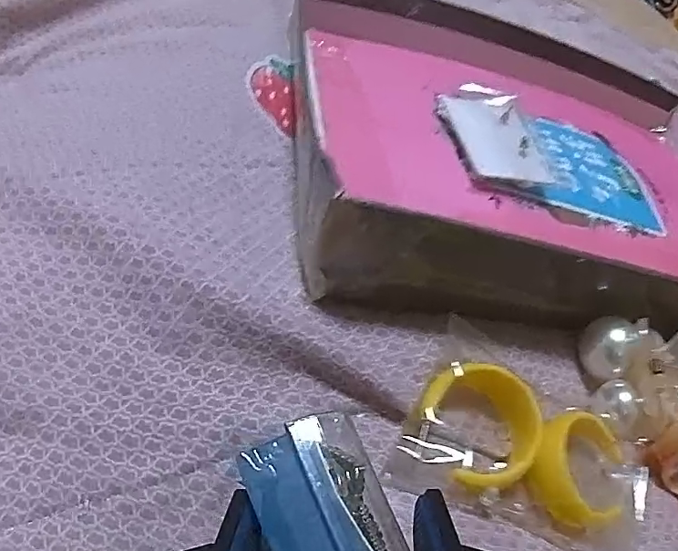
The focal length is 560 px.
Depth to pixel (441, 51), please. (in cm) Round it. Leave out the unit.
34
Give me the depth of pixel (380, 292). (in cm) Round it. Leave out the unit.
17
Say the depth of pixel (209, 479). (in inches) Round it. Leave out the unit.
5
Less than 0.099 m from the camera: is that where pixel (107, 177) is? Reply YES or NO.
NO
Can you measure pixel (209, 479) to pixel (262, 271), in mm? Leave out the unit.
69
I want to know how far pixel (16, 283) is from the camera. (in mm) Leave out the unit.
144
